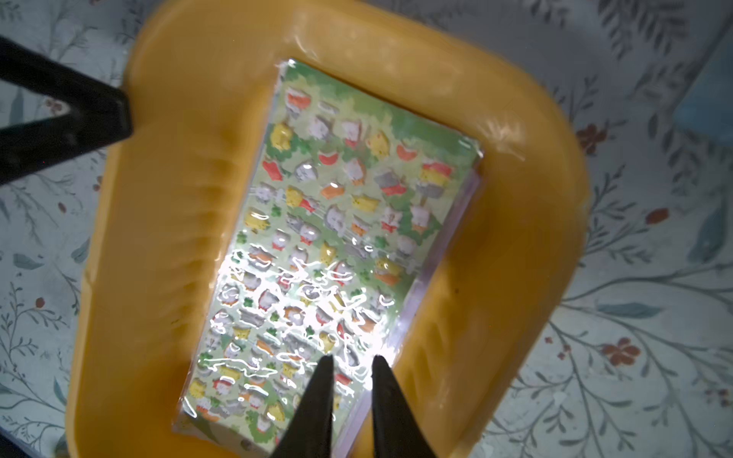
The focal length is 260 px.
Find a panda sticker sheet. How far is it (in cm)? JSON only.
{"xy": [365, 180], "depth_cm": 12.3}
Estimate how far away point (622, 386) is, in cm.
14.0
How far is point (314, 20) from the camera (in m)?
0.091
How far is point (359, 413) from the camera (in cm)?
14.9
